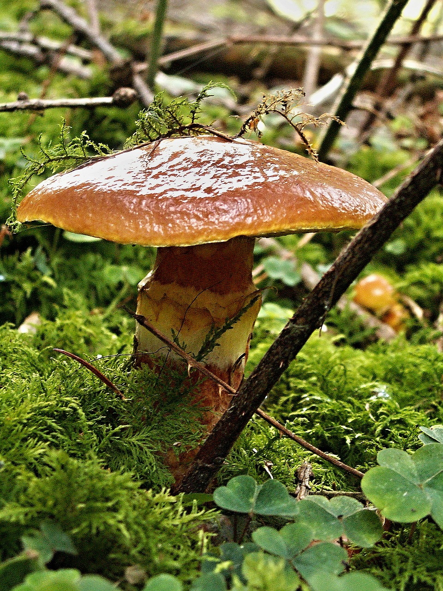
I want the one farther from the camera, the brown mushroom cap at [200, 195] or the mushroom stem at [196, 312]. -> mushroom stem
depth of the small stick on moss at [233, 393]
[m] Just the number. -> 0.173
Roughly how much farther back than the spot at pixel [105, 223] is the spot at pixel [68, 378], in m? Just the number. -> 0.037
